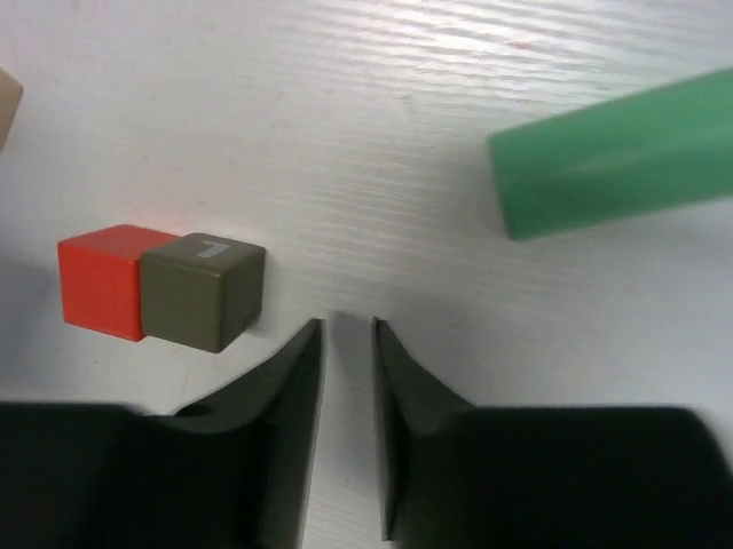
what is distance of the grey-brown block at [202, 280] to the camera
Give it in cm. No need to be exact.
13
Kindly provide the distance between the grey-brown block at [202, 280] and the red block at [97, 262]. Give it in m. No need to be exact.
0.04
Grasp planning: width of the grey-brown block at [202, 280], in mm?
39
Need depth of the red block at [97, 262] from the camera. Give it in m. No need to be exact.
0.14
